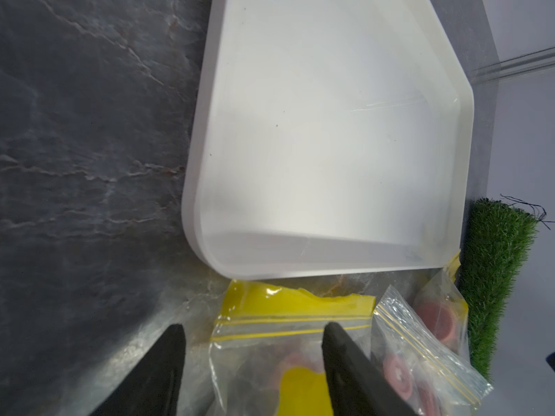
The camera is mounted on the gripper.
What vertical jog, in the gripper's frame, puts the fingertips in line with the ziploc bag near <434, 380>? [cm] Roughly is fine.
16 cm down
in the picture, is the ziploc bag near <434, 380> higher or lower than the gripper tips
lower
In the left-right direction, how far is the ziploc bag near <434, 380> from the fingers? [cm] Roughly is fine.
18 cm to the right
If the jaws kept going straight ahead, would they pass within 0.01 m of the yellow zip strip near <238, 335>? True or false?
false
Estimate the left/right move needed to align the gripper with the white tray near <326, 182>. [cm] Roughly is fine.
5 cm to the right
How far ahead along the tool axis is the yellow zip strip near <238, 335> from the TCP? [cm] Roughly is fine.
2 cm
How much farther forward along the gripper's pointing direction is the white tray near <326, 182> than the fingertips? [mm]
90 mm
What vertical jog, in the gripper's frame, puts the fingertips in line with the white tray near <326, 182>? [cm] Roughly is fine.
3 cm up
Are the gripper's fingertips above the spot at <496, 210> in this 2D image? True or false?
false
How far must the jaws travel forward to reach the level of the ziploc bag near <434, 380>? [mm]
68 mm
